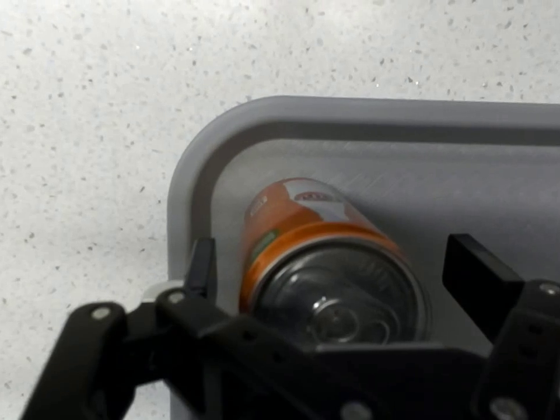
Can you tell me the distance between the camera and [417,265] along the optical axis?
0.235m

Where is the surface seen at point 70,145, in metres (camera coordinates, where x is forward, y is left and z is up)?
(0.210, 0.107, 0.033)

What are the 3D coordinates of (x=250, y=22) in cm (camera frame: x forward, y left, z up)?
(20.4, 1.4, 9.1)

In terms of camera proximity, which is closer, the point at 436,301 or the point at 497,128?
the point at 497,128

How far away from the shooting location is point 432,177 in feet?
0.741

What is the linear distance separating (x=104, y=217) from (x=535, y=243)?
0.230m

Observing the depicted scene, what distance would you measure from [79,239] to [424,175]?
0.184 metres

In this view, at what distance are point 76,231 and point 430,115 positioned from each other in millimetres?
187

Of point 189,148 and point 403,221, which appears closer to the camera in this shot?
point 189,148

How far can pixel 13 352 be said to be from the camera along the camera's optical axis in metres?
0.232

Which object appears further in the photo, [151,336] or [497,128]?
[497,128]

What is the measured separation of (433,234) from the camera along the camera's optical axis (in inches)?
9.14

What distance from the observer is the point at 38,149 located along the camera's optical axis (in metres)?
0.209

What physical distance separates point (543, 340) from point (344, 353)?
0.039 meters

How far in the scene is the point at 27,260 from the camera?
221 millimetres

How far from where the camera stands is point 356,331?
0.125m

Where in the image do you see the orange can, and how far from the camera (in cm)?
(310, 224), 12.9 cm

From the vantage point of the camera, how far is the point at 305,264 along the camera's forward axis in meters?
0.123
